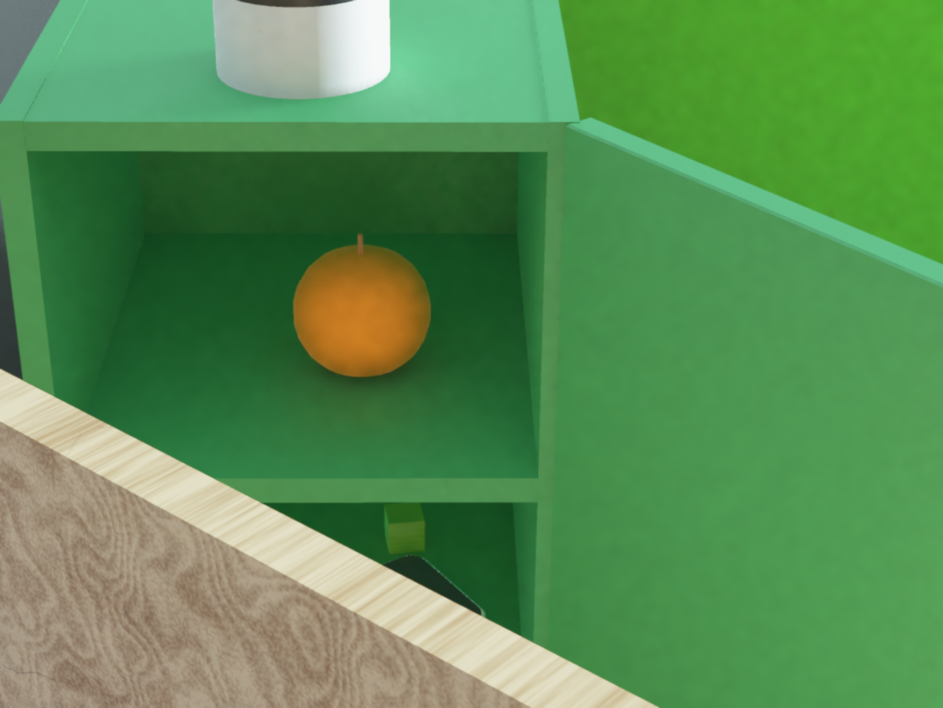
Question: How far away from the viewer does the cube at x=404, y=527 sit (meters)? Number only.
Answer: 1.091

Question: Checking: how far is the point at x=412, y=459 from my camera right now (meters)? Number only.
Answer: 0.864

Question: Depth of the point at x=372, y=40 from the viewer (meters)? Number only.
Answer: 0.794

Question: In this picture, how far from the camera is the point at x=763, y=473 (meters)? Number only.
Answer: 0.738

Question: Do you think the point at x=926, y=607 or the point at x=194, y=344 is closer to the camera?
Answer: point at x=926, y=607

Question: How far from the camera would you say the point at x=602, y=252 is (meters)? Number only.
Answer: 0.773

